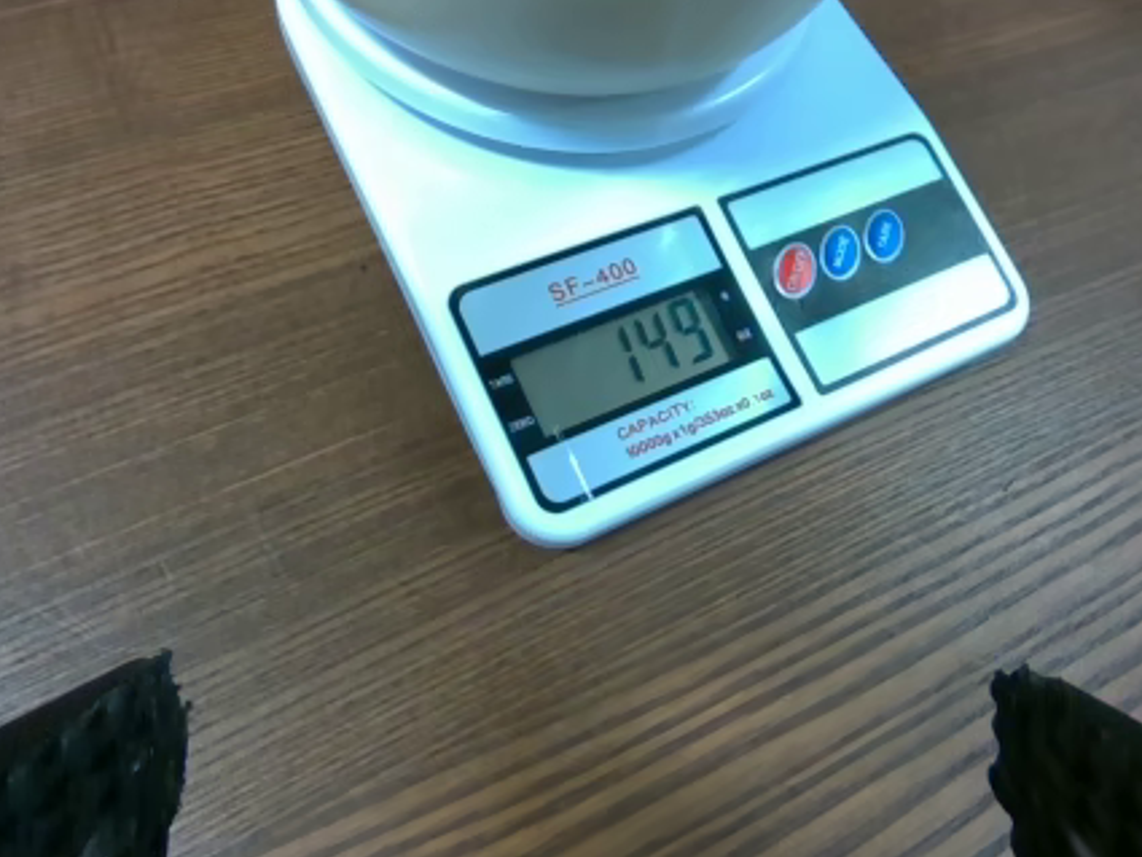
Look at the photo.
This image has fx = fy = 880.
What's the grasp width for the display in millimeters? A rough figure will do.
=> 19 mm
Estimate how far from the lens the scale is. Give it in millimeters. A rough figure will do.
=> 212 mm
